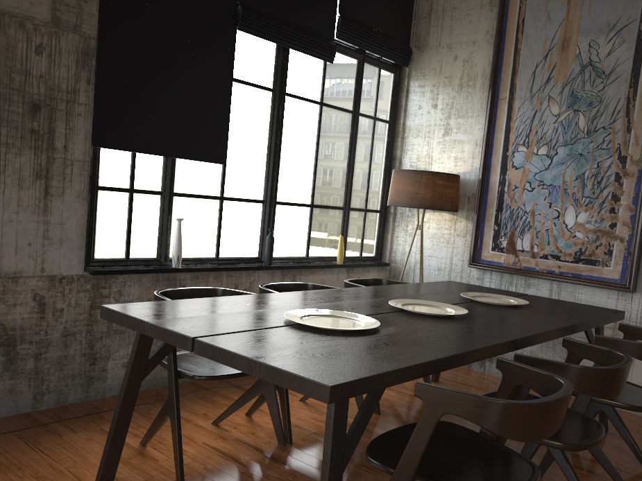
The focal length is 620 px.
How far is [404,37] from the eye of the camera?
23.2ft

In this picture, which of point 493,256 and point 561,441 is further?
point 493,256

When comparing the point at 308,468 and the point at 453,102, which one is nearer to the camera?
the point at 308,468

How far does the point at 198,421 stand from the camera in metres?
4.38

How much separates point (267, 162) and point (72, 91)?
199cm

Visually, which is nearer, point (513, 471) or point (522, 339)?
point (513, 471)

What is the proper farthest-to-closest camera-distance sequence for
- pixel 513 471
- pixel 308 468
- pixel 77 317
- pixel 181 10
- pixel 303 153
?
pixel 303 153 → pixel 181 10 → pixel 77 317 → pixel 308 468 → pixel 513 471

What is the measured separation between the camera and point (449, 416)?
4990 millimetres

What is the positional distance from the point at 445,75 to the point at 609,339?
3980mm

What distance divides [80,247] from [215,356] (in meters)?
2.25

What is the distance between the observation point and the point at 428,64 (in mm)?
7045

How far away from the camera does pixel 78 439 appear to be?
12.8ft

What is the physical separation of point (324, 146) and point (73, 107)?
2.74m

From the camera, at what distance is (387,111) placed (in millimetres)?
7138

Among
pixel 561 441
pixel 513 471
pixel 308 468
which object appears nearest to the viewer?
pixel 513 471

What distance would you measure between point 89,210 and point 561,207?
4.27m

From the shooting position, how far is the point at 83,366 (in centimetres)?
453

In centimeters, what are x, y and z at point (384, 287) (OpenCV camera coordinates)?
(52, 39, 501)

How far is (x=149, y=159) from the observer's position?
4.88 metres

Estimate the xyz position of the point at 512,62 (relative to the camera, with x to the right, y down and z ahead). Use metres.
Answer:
(1.95, -1.81, 6.32)

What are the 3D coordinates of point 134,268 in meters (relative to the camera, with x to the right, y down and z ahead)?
(-1.44, 0.22, 4.76)

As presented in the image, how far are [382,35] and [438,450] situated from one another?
5.11 metres

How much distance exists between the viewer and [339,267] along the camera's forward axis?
6650 millimetres
